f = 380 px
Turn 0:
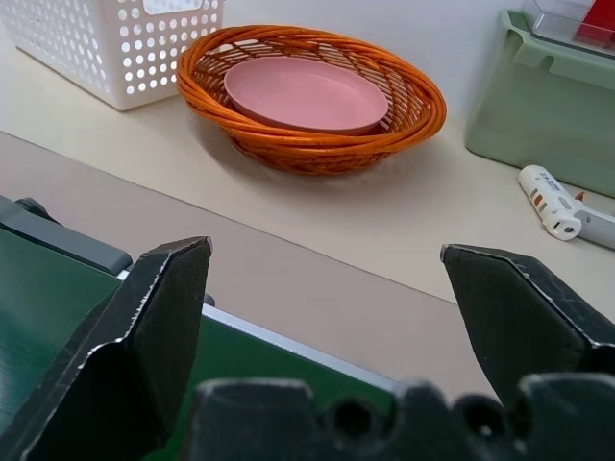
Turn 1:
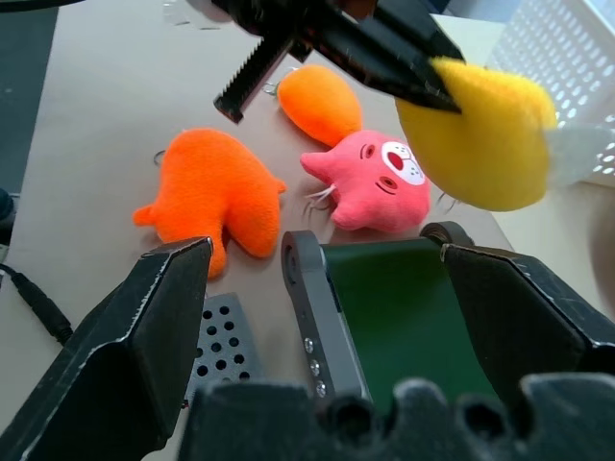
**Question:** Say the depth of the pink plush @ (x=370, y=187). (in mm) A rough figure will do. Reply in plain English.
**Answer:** The camera is 284 millimeters from the pink plush @ (x=370, y=187).

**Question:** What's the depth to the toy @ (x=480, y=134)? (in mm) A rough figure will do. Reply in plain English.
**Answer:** I'd say 158 millimeters.

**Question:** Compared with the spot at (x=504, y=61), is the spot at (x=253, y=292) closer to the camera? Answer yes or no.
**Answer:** Yes.

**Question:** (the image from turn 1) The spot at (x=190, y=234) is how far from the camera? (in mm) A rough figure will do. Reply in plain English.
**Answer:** I'd estimate 243 millimeters.

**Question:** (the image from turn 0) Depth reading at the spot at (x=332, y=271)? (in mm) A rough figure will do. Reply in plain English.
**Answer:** Close to 277 millimeters.

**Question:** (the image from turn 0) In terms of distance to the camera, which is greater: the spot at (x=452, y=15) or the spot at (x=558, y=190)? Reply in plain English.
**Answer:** The spot at (x=452, y=15) is the more distant one.

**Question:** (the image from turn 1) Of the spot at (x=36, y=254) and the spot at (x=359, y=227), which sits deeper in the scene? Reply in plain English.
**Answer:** the spot at (x=359, y=227)

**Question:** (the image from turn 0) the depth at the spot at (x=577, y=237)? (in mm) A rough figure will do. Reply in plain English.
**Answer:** It's roughly 365 millimeters from the lens.

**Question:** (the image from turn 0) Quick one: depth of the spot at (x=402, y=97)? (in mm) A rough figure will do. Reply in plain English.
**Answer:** About 436 millimeters from the camera.

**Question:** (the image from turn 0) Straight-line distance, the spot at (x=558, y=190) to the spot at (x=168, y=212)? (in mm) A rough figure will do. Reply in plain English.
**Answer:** It's about 370 millimeters.

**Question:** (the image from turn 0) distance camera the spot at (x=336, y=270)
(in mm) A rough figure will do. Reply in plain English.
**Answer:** The spot at (x=336, y=270) sits about 279 millimeters away.

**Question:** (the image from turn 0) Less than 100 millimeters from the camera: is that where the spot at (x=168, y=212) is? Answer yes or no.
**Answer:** No.

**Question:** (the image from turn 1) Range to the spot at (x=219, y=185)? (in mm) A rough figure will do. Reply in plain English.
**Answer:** The spot at (x=219, y=185) sits about 259 millimeters away.

